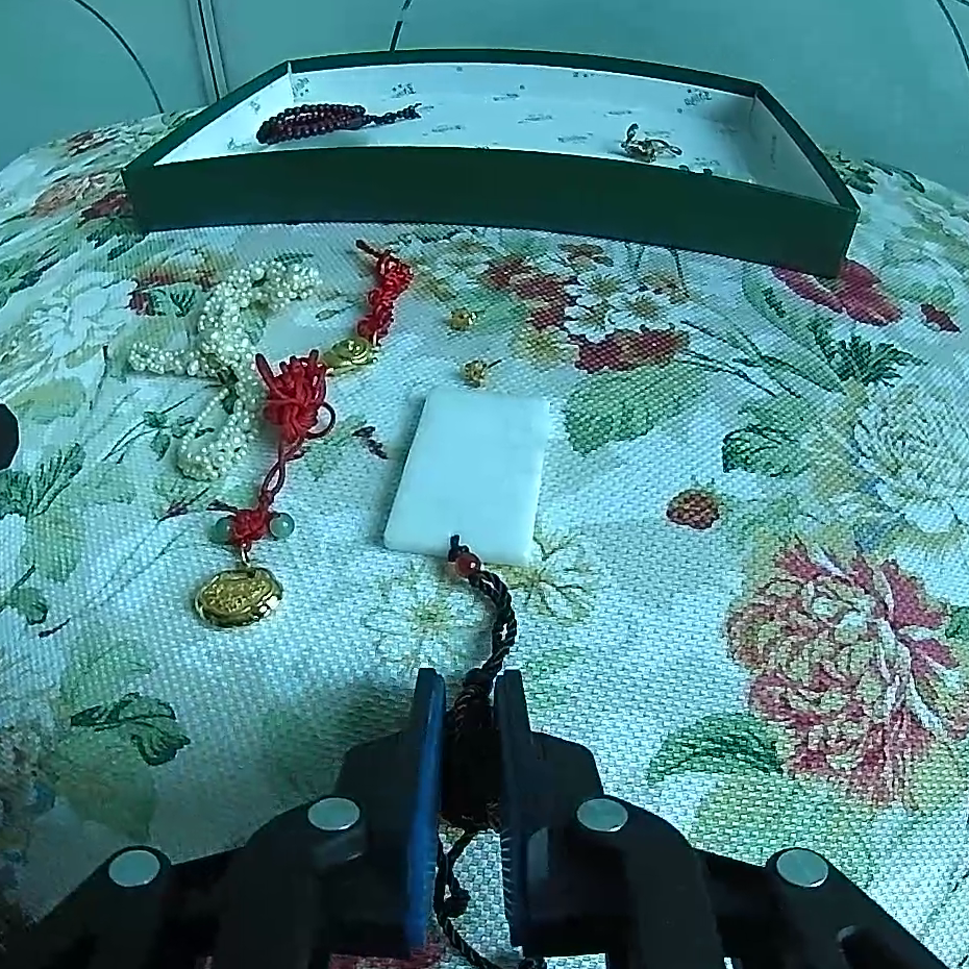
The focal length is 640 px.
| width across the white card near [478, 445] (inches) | 1.4 |
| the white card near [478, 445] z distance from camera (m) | 0.171 |
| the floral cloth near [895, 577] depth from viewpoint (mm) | 146 |
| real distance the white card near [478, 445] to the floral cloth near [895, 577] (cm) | 12.1 |
